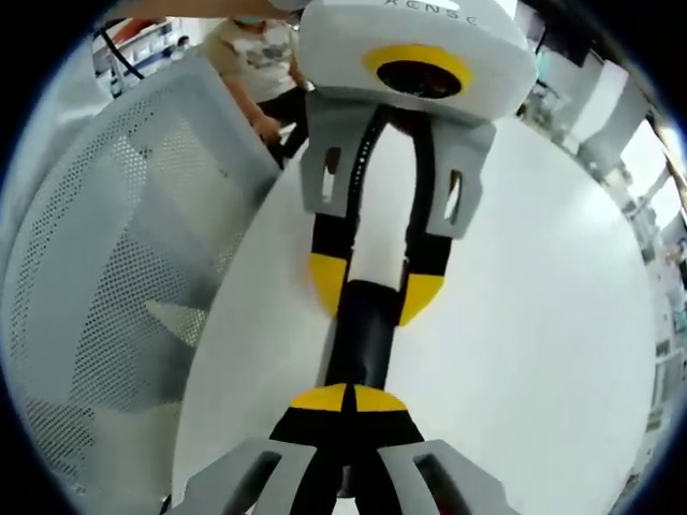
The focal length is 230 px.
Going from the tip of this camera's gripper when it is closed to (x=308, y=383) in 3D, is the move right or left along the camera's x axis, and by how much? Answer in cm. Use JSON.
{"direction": "left", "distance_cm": 3.7}

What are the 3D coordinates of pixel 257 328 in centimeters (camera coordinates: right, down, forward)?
(-6.4, 3.9, 15.0)

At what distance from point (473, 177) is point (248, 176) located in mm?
196

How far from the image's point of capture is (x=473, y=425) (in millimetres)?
128

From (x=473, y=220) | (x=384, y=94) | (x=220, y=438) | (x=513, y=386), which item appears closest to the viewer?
(x=384, y=94)

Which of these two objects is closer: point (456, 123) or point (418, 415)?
point (456, 123)

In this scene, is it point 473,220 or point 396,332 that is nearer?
point 396,332

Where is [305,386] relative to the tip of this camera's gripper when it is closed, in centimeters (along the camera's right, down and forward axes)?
(-3.9, 2.0, 1.0)

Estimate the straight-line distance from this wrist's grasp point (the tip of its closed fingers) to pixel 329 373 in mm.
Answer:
24

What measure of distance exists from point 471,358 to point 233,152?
0.271m

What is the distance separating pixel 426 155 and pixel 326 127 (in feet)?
0.163

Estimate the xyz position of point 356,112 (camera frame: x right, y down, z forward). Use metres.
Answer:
(0.005, -0.073, 0.083)

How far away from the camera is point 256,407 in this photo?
129mm

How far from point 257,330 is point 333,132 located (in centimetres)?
13.5

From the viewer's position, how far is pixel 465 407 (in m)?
0.134

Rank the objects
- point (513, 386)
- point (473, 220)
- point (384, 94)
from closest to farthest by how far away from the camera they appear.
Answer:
point (384, 94) → point (513, 386) → point (473, 220)

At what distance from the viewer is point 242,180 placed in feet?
0.628

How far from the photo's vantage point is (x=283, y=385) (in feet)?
0.448

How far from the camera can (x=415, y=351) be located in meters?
0.150

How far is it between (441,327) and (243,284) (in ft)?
0.507

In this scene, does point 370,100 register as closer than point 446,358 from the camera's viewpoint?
Yes

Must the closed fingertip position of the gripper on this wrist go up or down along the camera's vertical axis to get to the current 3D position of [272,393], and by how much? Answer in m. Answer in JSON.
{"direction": "down", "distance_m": 0.026}

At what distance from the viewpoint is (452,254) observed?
181mm

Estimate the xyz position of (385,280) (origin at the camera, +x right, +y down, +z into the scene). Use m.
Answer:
(0.030, 0.005, 0.169)

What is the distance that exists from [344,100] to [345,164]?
1.28 inches

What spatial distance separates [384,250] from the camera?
0.586ft

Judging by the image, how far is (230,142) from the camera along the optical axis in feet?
0.527
